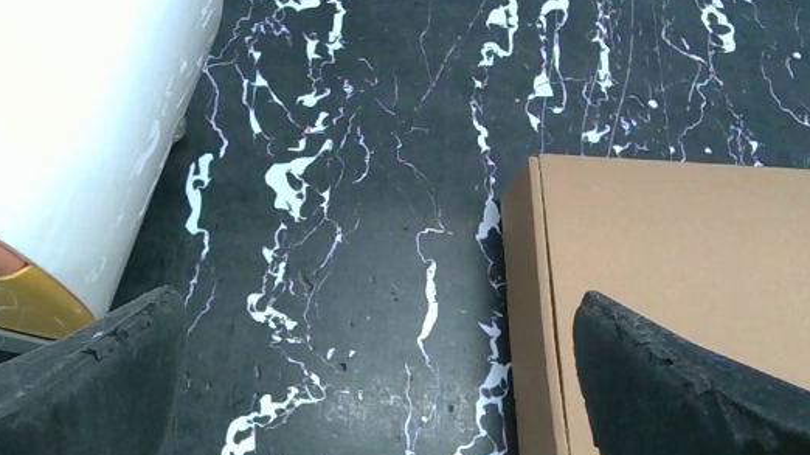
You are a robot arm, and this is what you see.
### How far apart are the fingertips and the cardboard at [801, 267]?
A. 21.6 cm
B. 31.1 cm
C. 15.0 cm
B

